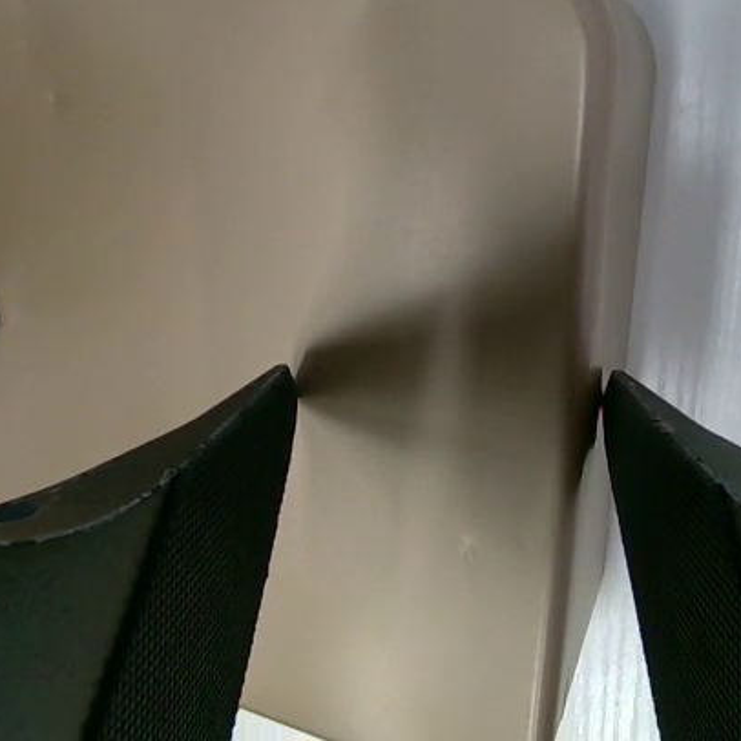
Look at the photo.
Prompt: if the hand moves 3 inches straight ahead, does it still fall short of the tan box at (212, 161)
Response: No.

Prompt: My fingers vs the tan box: how far apart, left to right, in inches? Roughly is fine.
Response: About 2 inches left, I think.

